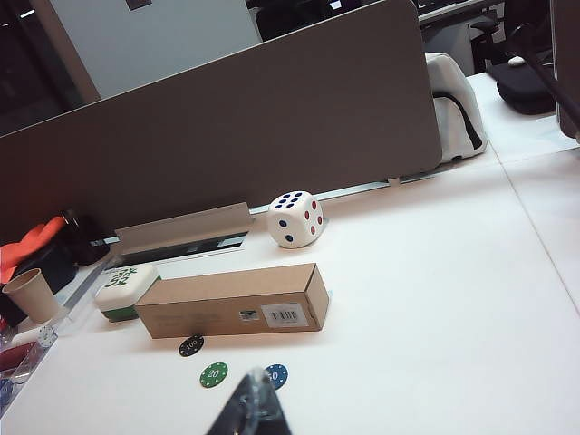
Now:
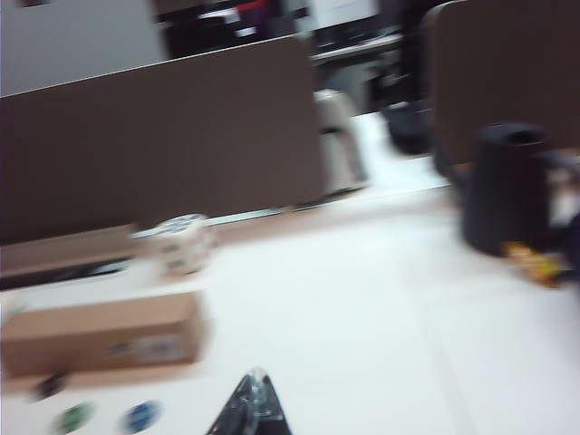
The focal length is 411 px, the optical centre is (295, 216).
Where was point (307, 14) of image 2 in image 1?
out of view
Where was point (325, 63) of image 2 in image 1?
[425, 25]
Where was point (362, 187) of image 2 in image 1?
[478, 153]
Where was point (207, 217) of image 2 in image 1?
[312, 193]
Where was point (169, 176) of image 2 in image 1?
[277, 154]
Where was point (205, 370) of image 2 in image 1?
[328, 337]
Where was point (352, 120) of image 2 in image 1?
[463, 81]
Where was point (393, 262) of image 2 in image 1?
[523, 232]
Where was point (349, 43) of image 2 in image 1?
[448, 2]
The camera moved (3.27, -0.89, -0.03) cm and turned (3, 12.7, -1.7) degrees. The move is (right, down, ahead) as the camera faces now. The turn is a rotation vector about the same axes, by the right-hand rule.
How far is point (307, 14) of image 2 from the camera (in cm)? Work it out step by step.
Match in image 1: out of view, so can't triangulate
Depth by eye ~ 378.5 cm
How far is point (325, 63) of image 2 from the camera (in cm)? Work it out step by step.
Match in image 1: (425, 25)
Lens distortion: small
Without the rotation = (425, 25) rotated by (-3, -12.7, 1.7) degrees = (333, 61)
Disparity in x = 333 - 325 = 8 px, too small to triangulate
Depth by eye ~ 361.9 cm
